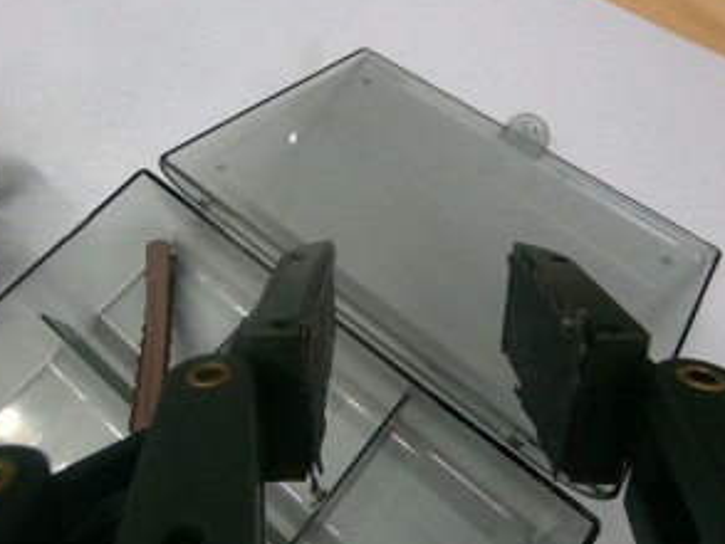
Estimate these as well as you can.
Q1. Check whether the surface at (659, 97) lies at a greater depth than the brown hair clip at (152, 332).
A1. yes

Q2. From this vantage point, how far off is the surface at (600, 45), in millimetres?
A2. 263 mm.

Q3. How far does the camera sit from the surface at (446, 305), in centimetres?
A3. About 21 cm.

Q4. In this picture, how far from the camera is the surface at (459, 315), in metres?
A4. Roughly 0.21 m.

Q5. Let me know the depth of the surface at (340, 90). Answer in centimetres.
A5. 26 cm or so.

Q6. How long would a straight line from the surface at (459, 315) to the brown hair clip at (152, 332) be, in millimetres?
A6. 114 mm or so.

